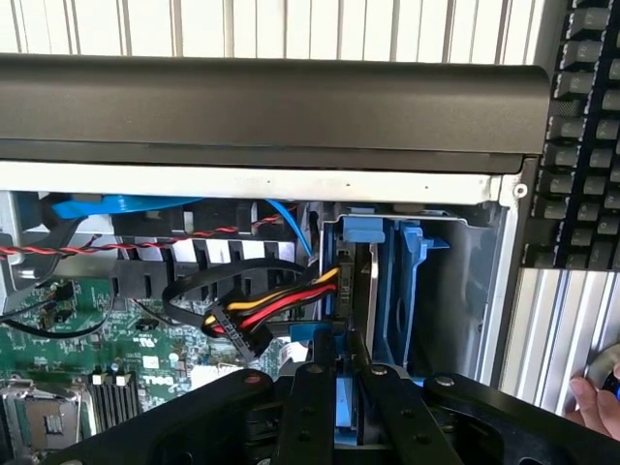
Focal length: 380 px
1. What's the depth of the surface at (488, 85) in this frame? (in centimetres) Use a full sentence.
From the lens, the surface at (488, 85) is about 13.0 centimetres away.
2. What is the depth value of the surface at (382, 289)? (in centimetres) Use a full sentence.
The surface at (382, 289) has a depth from the camera of 20.5 centimetres.
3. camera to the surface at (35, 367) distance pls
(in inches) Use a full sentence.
The depth of the surface at (35, 367) is 13.3 inches.
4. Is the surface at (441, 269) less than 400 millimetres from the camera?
yes
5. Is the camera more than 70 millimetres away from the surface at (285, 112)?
yes
